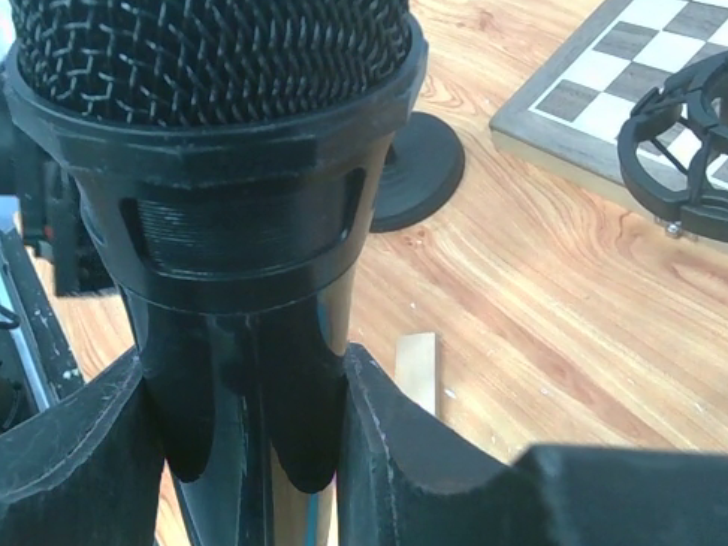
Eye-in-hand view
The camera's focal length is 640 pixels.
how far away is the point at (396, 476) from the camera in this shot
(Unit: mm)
72 mm.
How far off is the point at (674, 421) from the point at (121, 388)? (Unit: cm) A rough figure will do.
33 cm.
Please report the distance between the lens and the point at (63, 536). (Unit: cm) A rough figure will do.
7 cm.
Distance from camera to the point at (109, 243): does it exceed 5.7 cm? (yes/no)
Yes.
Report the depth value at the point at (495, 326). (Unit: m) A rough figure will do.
0.42 m.
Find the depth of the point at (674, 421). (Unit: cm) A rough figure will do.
36 cm.
